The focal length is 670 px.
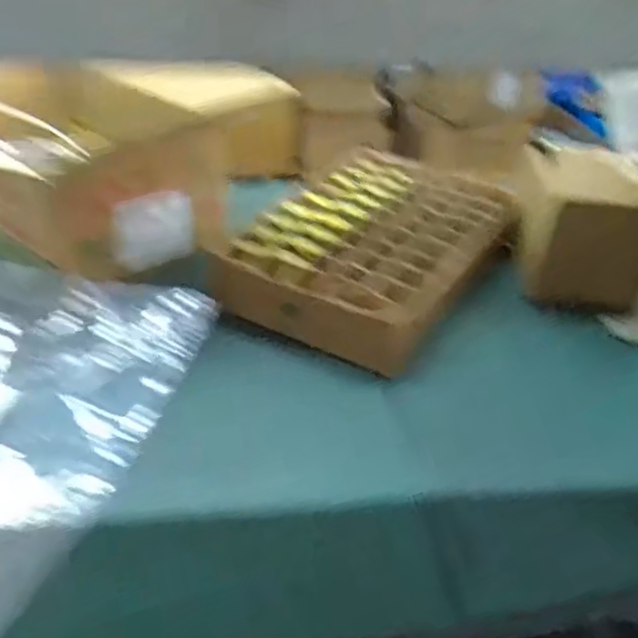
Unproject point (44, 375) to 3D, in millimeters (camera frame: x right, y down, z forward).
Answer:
(-273, 57, 666)

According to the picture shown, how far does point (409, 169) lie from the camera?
97.4 centimetres

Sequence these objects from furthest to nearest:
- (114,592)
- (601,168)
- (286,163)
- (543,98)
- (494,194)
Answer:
(543,98)
(286,163)
(494,194)
(601,168)
(114,592)

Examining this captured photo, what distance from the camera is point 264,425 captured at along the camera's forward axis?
651 mm

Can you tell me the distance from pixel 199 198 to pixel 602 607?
63.1 cm

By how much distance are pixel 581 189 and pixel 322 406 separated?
428 millimetres

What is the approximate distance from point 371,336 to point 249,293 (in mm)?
149

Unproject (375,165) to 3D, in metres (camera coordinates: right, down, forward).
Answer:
(0.086, -0.231, 1.011)

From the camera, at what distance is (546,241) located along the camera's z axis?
826 millimetres

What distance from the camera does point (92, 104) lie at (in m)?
1.05

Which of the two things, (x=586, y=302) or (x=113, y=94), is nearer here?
(x=586, y=302)

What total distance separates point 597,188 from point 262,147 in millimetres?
1406

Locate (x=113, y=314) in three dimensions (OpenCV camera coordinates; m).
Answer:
(-0.218, -0.004, 0.711)

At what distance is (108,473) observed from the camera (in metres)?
0.60

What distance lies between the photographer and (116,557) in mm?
545

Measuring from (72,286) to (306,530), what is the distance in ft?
1.24

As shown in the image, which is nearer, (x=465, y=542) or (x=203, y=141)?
(x=465, y=542)

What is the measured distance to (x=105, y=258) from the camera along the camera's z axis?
2.662ft

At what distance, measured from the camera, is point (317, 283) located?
29.42 inches

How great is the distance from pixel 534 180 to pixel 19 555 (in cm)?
72.5

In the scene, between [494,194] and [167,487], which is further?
[494,194]

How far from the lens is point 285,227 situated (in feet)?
2.68

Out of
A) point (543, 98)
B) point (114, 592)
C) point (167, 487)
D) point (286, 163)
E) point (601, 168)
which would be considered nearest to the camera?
point (114, 592)
